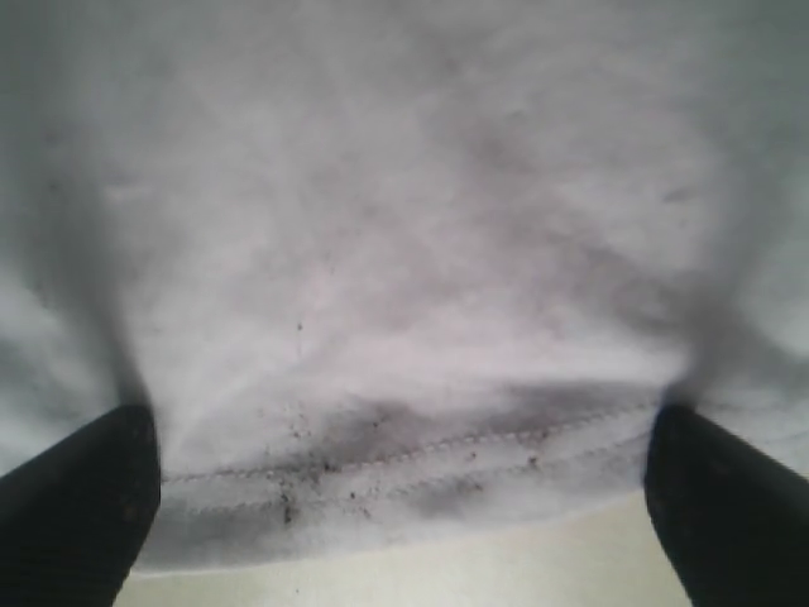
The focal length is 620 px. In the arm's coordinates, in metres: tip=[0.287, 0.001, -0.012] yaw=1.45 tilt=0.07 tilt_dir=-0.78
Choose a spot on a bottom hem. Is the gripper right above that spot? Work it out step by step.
Bottom hem: at (405, 462)
Going straight down, the gripper lands at: (399, 444)
Error right in the image ≈ 0.001 m
Error up in the image ≈ -0.004 m
Image right, in the arm's axes = (cos(yaw), sin(yaw)) = (cos(1.45), sin(1.45)) = (0.121, 0.993)
Image up, in the arm's axes = (-sin(yaw), cos(yaw)) = (-0.993, 0.121)
Move = error right × image right + error up × image up = 0.001 × (0.121, 0.993) + (-0.004) × (-0.993, 0.121) = (0.004, 0.001) m
Target = tip + move = (0.287, 0.001) + (0.004, 0.001) = (0.291, 0.002) m
Length of the move = √(0.004² + 0.001²) = 0.004 m
Lined up (within 0.02 m)? 0.004 < 0.02, so yes
